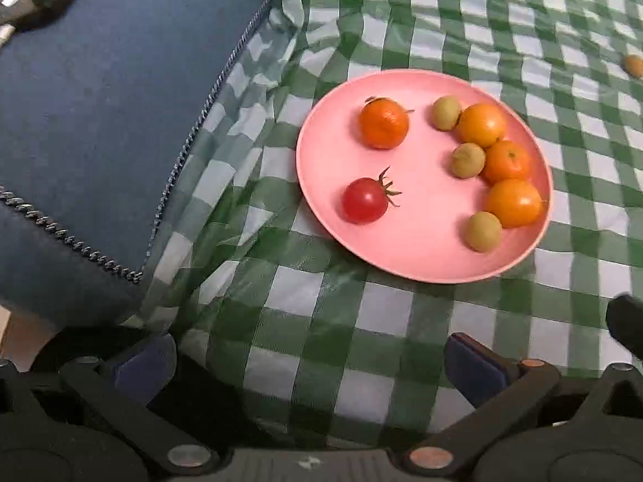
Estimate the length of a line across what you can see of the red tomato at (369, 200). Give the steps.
Actual span ≈ 3.1 cm
Endpoints: (358, 179), (379, 218)
Apparent span = √((379 - 358)² + (218 - 179)²) = 44 px
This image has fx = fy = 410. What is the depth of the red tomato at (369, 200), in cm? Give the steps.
Depth = focal length · actual span / apparent span = 410 · 3.1 / 44 = 28.9 cm
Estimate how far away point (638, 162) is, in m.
0.313
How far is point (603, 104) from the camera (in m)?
0.350
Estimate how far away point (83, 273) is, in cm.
19.3
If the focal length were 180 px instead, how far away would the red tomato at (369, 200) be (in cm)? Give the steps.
Depth = focal length · actual span / apparent span = 180 · 3.1 / 44 = 12.7 cm
